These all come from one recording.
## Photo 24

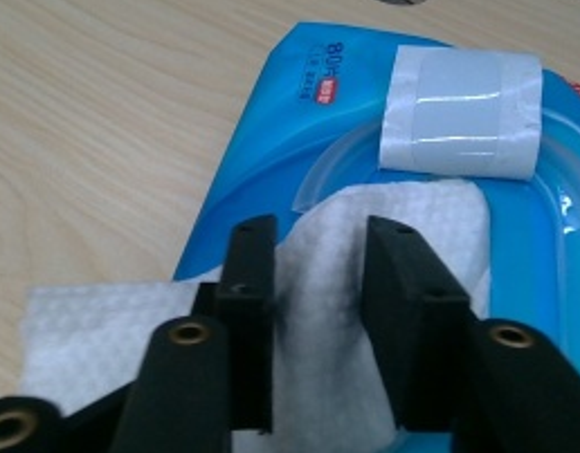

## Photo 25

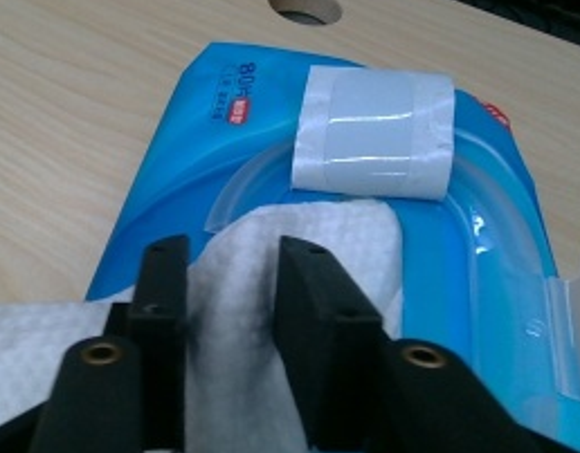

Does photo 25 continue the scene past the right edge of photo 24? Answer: Yes
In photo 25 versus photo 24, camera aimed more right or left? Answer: Right
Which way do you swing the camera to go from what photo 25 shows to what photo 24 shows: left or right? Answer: Left
